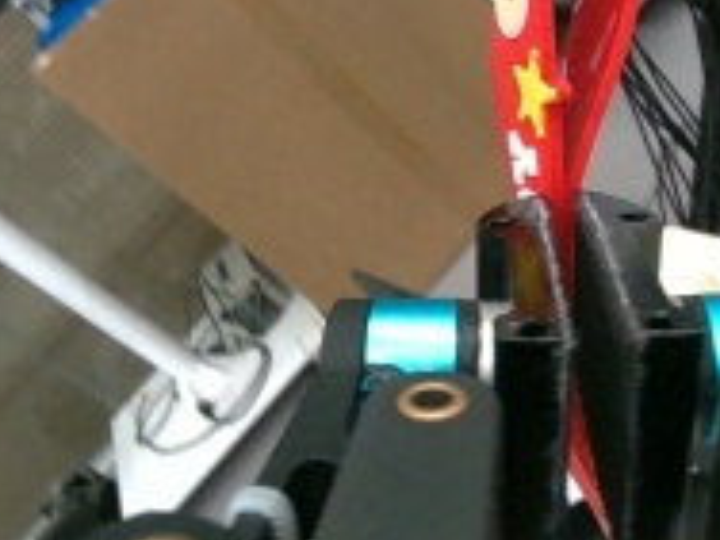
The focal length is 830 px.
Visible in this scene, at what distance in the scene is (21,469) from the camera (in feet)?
7.859

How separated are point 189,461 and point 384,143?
839 millimetres

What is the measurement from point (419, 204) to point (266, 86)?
1.354 feet

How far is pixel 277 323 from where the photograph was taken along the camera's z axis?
81.66 inches

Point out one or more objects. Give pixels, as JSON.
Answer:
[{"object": "red strap", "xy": [564, 9]}]

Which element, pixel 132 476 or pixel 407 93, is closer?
pixel 407 93

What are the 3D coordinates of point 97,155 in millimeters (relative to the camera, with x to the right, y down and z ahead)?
(-627, -282, 2112)

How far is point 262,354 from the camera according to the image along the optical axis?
202.9cm

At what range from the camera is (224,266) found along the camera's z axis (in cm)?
221.3

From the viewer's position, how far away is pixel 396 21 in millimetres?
1648

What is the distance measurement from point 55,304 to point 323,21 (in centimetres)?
114.2

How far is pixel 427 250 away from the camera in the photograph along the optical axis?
183.0 cm

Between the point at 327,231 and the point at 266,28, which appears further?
the point at 327,231

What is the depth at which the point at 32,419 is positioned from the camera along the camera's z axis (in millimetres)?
2366

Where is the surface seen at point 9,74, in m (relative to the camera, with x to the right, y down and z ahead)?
(-0.787, -0.447, 1.996)

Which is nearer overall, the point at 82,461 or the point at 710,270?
the point at 710,270

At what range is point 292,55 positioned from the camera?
5.279 ft

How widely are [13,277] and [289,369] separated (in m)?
0.817
